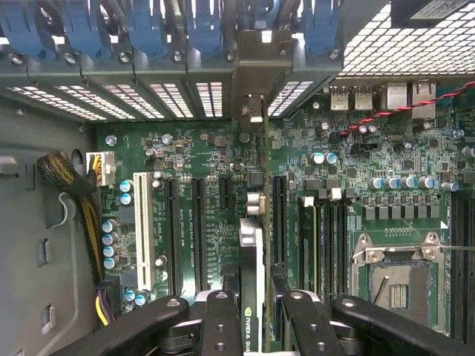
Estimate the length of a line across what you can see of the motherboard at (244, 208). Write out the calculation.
Real size ≈ 27.8 cm
Opposite edges: (101, 203), (460, 216)
Apparent size = √((460 − 101)² + (216 − 203)²) = 359 px
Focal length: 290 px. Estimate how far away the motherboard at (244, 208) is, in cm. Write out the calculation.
Distance = focal length × real size ÷ apparent size = 290 × 27.8 ÷ 359 = 22.5 cm
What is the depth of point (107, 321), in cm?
18.3
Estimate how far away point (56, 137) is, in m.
0.18
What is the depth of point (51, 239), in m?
0.17
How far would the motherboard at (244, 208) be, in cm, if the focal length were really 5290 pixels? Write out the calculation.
Distance = focal length × real size ÷ apparent size = 5290 × 27.8 ÷ 359 = 409.6 cm
